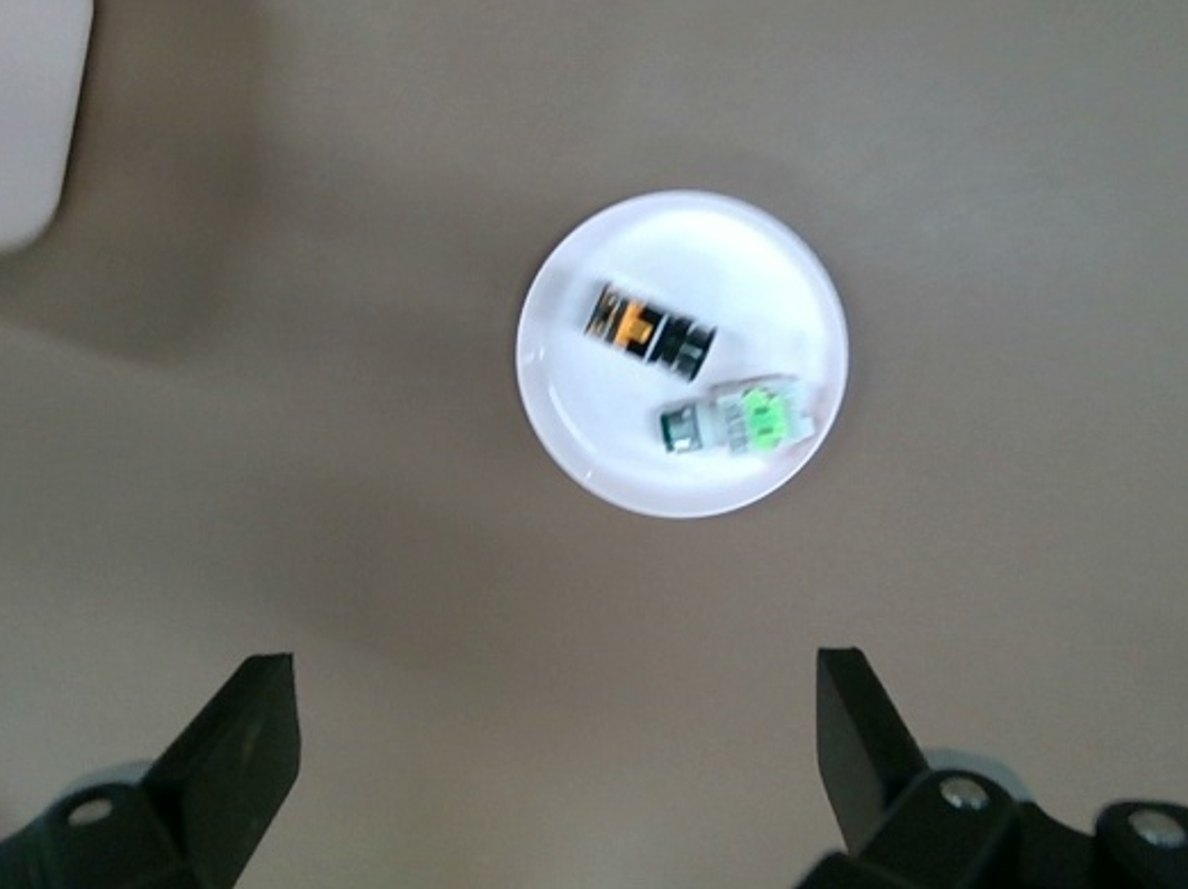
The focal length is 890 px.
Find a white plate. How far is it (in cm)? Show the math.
Position in the image: (703, 256)
Endpoints: (566, 238), (796, 469)
Apparent size = sqrt((796 - 566)^2 + (469 - 238)^2) = 326 px
Physical size ≈ 18.4 cm
Depth = focal length * physical size / apparent size = 890 * 18.4 / 326 = 50.2 cm
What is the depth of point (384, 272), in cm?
52.4
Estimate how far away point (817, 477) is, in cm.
51.3
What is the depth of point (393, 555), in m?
0.55
